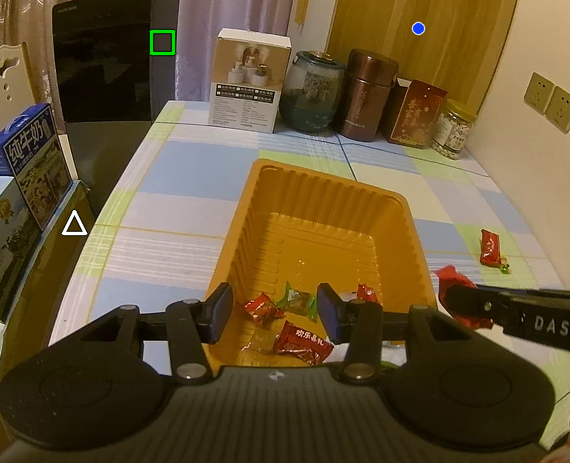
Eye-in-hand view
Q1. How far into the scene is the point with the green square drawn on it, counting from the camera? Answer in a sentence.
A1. The depth of the point with the green square drawn on it is 61 centimetres.

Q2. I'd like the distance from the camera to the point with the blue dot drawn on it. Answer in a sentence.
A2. From the lens, the point with the blue dot drawn on it is about 50 centimetres away.

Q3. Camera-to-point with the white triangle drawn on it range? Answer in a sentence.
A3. The z-distance from the camera to the point with the white triangle drawn on it is 72 centimetres.

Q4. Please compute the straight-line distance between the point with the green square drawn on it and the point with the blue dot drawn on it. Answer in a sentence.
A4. The segment joining the point with the green square drawn on it and the point with the blue dot drawn on it has a length of 67 centimetres.

